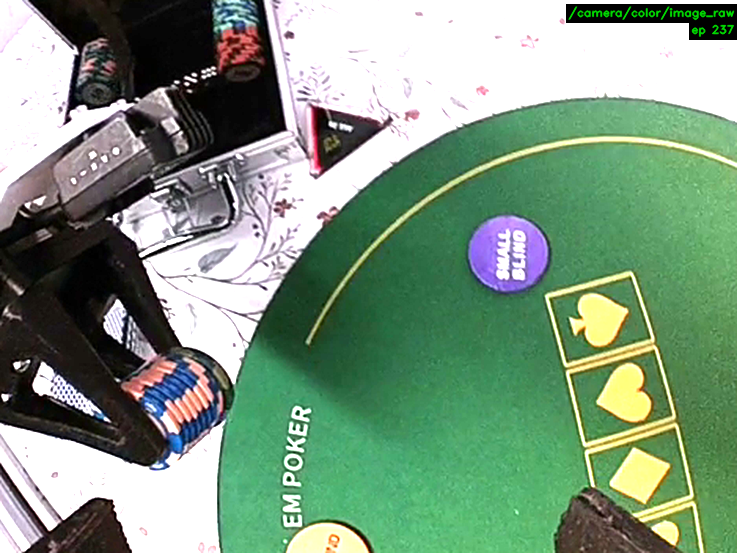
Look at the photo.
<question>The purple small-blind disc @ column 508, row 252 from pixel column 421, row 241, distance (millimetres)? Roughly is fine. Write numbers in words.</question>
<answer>fifty-three millimetres</answer>
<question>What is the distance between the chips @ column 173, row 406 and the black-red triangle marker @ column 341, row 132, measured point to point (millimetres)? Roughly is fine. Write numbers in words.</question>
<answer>two hundred thirty-three millimetres</answer>
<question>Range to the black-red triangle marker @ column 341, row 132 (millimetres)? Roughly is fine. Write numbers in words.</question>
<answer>three hundred sixty-one millimetres</answer>
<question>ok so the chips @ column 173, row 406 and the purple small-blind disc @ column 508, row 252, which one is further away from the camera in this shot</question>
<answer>the purple small-blind disc</answer>
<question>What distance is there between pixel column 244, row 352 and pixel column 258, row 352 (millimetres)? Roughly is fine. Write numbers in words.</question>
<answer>ten millimetres</answer>
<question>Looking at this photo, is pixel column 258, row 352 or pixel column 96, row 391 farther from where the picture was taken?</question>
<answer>pixel column 258, row 352</answer>
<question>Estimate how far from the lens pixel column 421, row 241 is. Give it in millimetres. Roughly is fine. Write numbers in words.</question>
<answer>three hundred twenty-four millimetres</answer>
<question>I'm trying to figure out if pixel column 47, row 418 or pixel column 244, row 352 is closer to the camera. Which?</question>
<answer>pixel column 47, row 418</answer>
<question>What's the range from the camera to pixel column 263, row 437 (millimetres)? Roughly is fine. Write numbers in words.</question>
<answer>three hundred one millimetres</answer>
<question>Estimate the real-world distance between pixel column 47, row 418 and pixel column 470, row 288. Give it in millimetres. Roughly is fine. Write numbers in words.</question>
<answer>two hundred twenty-nine millimetres</answer>
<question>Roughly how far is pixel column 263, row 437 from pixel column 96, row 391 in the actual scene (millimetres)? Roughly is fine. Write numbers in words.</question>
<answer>one hundred forty-six millimetres</answer>
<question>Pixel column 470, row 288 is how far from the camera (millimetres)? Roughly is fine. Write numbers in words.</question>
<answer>three hundred six millimetres</answer>
